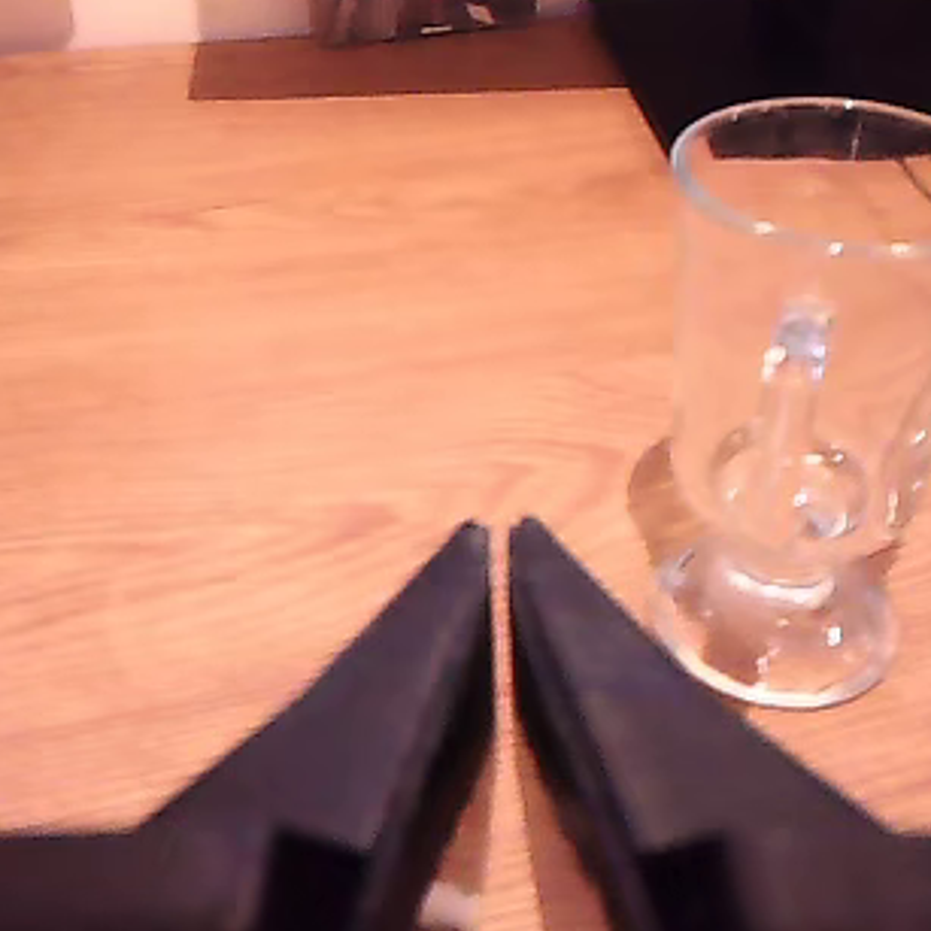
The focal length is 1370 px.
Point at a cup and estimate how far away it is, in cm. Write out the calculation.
Location: (826, 207)
Opposite edges: (823, 704), (851, 101)
Size in the image = sqrt((851 - 823)**2 + (704 - 101)**2) = 604 px
Physical size ~ 12.4 cm
Distance from the camera = focal length * physical size / size in the image = 1370 * 12.4 / 604 = 28.1 cm
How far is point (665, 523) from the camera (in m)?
0.329
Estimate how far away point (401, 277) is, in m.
0.427
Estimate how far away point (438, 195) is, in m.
0.474
